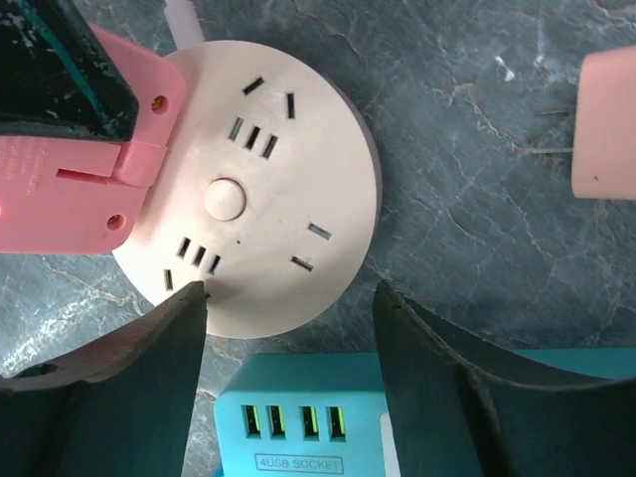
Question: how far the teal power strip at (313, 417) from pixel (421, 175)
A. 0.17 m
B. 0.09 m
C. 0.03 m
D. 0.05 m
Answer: B

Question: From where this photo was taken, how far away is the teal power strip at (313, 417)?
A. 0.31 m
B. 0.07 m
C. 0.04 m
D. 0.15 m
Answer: D

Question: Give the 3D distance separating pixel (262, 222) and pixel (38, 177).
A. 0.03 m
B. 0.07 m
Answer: B

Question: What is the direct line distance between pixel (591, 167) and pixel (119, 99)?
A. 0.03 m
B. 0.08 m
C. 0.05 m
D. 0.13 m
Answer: D

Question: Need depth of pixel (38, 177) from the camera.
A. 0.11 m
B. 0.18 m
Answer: A

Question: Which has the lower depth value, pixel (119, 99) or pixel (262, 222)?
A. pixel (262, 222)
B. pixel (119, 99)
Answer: B

